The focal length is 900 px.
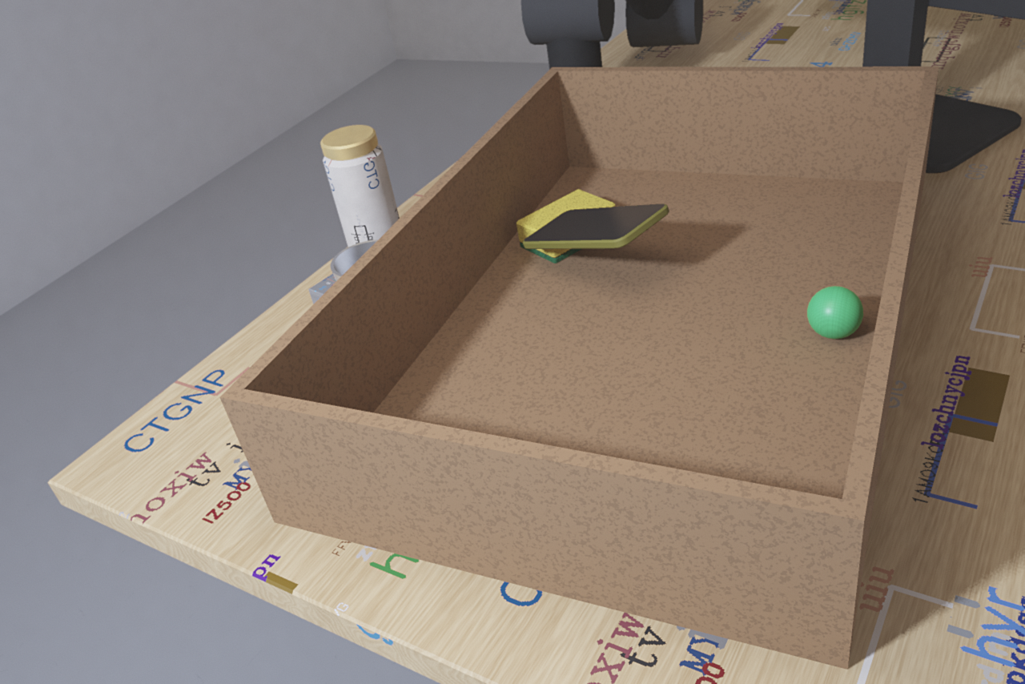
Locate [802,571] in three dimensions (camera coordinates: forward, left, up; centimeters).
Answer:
(46.8, -15.1, -12.0)

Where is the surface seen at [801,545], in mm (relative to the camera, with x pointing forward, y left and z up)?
(457, -147, -104)

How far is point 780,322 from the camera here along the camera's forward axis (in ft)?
2.499

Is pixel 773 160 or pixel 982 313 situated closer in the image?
pixel 982 313

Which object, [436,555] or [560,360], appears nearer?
[436,555]

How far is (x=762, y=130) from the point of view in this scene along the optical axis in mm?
951

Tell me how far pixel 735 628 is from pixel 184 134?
3168 millimetres

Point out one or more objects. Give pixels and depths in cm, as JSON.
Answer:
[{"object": "phone", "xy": [596, 227], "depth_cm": 81.0}]

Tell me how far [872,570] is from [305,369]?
40.4 cm

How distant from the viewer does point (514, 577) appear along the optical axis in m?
0.578

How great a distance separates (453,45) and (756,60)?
3.008 metres

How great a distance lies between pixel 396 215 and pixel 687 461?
1.437ft

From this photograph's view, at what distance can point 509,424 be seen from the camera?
2.318ft

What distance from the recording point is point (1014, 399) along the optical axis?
0.650 meters

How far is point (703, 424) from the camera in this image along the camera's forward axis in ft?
2.209

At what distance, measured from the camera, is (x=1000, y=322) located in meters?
0.723

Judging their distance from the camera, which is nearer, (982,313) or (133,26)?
(982,313)

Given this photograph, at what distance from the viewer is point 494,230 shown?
2.985 ft
